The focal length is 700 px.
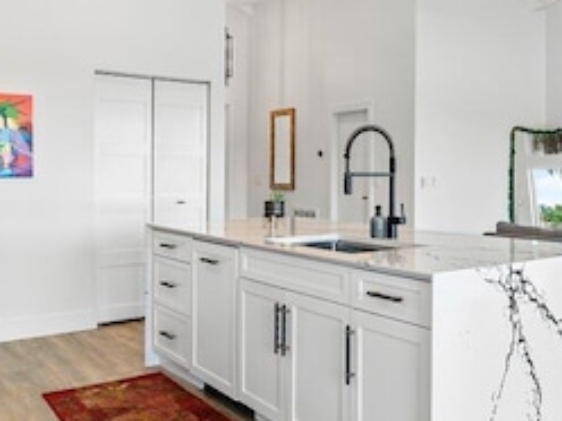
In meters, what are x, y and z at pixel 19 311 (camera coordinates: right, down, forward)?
(-1.85, 0.74, 5.81)

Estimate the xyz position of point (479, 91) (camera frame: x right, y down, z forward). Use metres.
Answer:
(2.25, -1.36, 7.71)

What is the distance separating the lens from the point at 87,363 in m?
4.95

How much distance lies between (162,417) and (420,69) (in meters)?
4.72

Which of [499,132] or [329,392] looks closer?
[329,392]

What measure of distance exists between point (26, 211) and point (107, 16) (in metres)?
1.63

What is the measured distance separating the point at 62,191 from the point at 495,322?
4.35m

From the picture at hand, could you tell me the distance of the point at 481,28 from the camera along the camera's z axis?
7708 mm

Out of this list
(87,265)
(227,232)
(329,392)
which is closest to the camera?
(329,392)

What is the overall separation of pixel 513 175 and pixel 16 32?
17.1 ft

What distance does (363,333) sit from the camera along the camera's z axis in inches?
97.3

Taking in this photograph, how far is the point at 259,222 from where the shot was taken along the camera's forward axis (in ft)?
14.5

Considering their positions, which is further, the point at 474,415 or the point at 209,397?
the point at 209,397

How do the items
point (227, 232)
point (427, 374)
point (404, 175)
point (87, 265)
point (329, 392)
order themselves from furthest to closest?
point (404, 175) > point (87, 265) > point (227, 232) > point (329, 392) > point (427, 374)

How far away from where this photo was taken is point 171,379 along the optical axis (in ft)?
14.7

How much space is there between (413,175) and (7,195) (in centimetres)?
363

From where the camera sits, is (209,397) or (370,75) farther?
(370,75)

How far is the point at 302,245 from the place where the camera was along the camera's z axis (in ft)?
10.6

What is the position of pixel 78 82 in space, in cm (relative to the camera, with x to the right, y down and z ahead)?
(-149, -99, 592)

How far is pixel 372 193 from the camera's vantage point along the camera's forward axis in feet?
25.7

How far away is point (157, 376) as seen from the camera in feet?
14.9

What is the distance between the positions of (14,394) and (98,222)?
6.40 ft

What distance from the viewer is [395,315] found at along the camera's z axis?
2.31 meters
